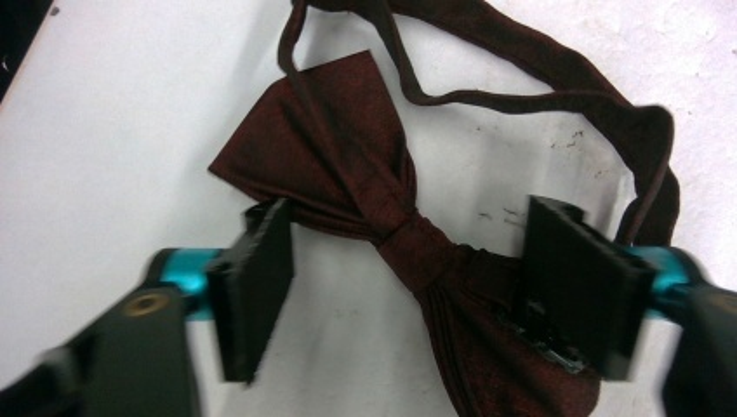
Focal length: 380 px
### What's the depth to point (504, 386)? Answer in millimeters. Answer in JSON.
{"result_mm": 89}

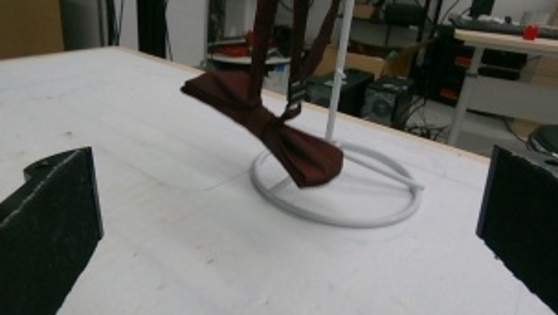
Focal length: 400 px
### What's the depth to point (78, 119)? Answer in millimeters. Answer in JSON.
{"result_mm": 394}

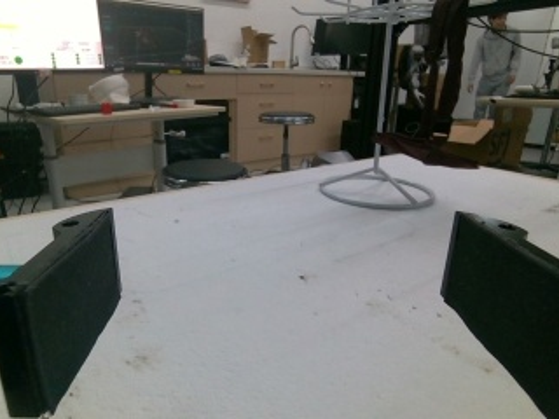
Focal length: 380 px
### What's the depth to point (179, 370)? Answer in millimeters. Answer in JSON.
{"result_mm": 181}

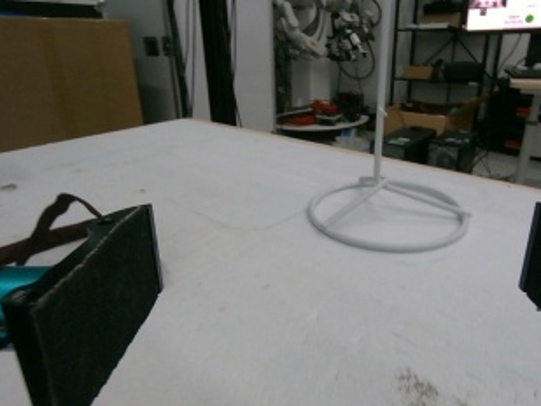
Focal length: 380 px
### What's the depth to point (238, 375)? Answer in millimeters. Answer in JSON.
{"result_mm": 176}

